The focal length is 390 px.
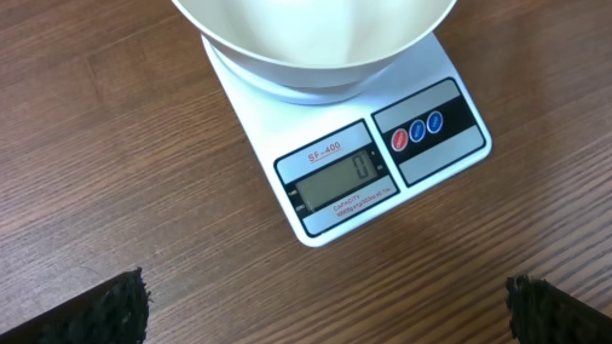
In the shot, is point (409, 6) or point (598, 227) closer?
point (409, 6)

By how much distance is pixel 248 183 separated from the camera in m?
0.27

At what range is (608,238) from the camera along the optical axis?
27.1 cm

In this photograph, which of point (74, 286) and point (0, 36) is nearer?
point (74, 286)

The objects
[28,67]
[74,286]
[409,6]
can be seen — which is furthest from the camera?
[28,67]

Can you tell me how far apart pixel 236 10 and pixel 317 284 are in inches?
7.27

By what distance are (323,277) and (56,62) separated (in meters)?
0.24

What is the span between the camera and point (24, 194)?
0.882 feet

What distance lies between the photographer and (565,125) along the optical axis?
0.942ft

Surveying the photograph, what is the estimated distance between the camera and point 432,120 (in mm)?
262

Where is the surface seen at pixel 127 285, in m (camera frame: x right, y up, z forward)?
(-0.039, -0.025, 0.091)

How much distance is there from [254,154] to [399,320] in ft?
0.49

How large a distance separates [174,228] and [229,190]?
0.138 feet

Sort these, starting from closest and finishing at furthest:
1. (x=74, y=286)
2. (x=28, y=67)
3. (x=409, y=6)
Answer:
1. (x=409, y=6)
2. (x=74, y=286)
3. (x=28, y=67)

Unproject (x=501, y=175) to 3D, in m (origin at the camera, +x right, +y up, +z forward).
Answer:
(0.144, -0.002, 0.279)

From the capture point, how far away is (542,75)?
295mm

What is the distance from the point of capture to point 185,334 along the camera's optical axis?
0.26m

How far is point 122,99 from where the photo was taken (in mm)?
283

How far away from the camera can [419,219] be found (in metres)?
0.27

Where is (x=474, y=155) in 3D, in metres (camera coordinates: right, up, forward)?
(0.117, 0.011, 0.263)

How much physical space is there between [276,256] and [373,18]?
17.0 cm

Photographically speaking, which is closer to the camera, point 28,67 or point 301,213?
point 301,213

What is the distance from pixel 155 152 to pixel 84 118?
5.5 cm
